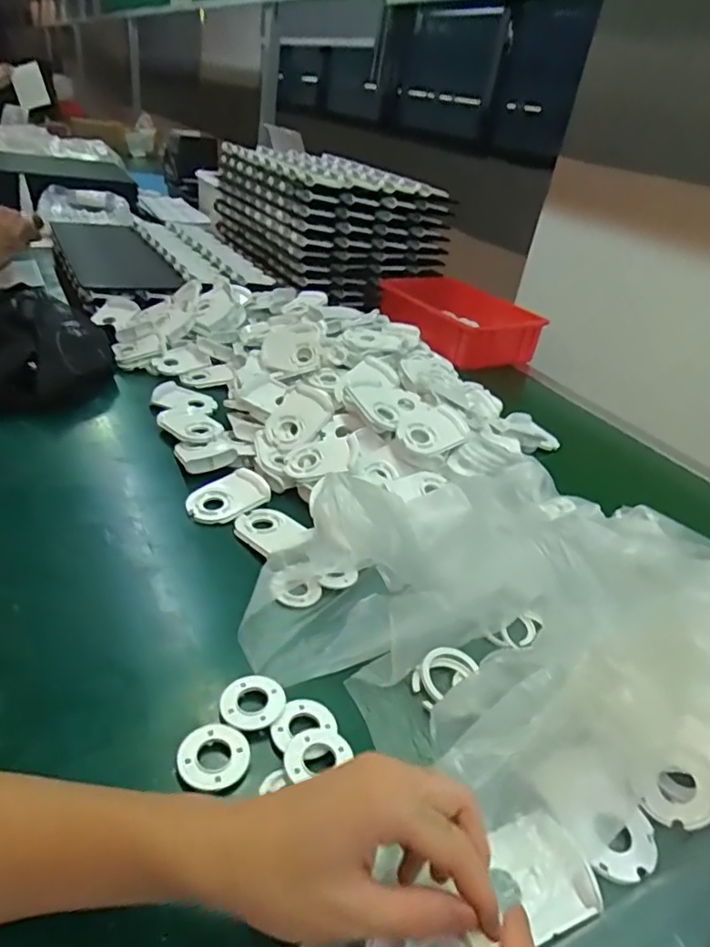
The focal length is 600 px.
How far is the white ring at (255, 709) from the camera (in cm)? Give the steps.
Edges: (219, 703), (285, 703)
Actual size ≈ 4.7 cm
Size in the image = 285 − 219 = 66 px
Distance from the camera = focal length × actual size ÷ size in the image = 600 × 4.7 ÷ 66 = 42.7 cm
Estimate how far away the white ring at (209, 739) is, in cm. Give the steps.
Edges: (176, 757), (250, 757)
Actual size ≈ 4.8 cm
Size in the image = 250 − 176 = 74 px
Distance from the camera = focal length × actual size ÷ size in the image = 600 × 4.8 ÷ 74 = 38.9 cm
